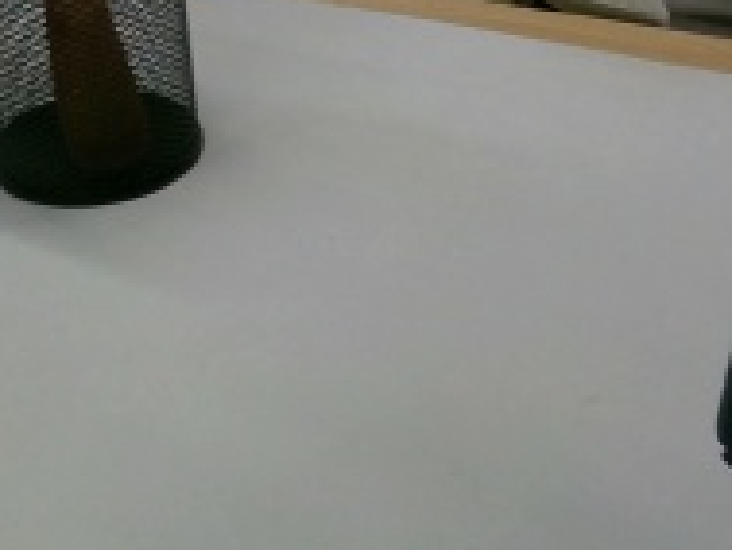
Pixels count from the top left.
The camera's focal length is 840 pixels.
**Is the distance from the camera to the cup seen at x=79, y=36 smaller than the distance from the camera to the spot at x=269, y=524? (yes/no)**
no

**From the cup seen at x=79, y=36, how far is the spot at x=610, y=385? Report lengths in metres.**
about 0.188 m

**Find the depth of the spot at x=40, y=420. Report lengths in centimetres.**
about 20.9 cm

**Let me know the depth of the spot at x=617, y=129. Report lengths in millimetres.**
about 341 mm

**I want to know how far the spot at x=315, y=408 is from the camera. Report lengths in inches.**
about 8.5 in

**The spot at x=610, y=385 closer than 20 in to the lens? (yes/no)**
yes

